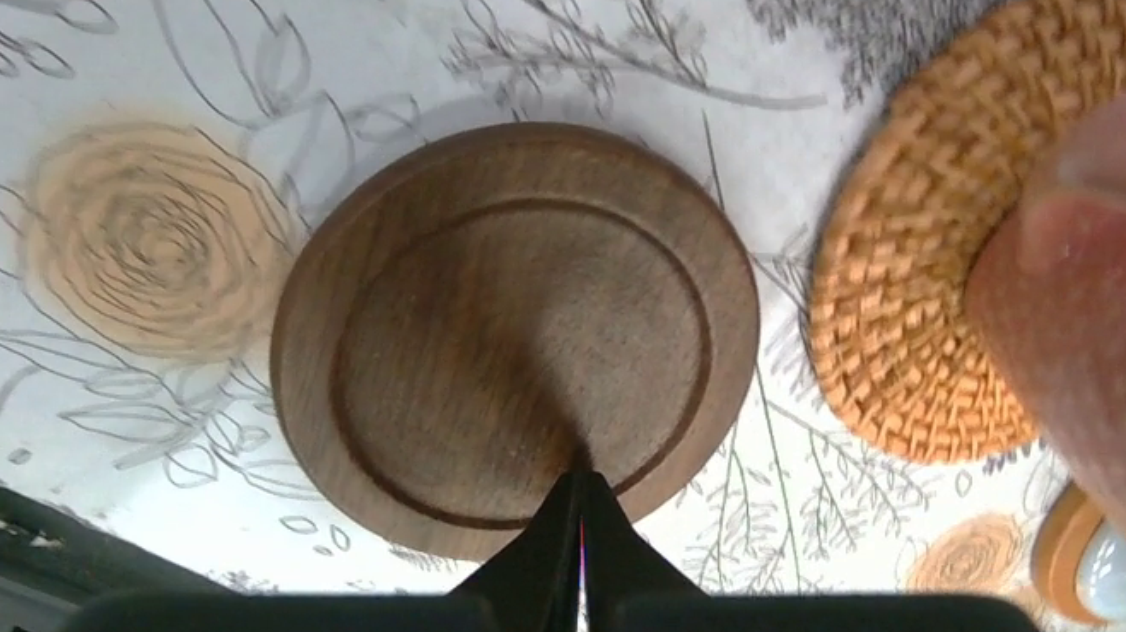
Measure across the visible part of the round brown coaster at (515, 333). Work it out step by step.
True size ≈ 8.6 cm
Edges: (278, 397), (751, 273)
Size in the image = √((751 − 278)² + (397 − 273)²) = 489 px
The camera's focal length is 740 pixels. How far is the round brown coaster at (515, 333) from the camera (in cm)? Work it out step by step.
Depth = focal length × true size ÷ size in the image = 740 × 8.6 ÷ 489 = 13.0 cm
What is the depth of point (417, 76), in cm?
11.0
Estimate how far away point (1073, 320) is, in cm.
11.6
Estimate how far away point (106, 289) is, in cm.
11.4
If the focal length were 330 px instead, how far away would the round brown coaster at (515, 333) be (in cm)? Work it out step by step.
Depth = focal length × true size ÷ size in the image = 330 × 8.6 ÷ 489 = 5.8 cm
